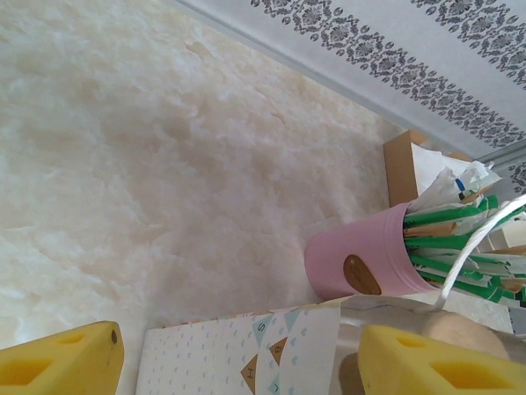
The forward offset of the pink cup from the gripper's fingertips along the gripper's axis is 26.7 cm.
In the photo, the pink cup is found to the right of the gripper.
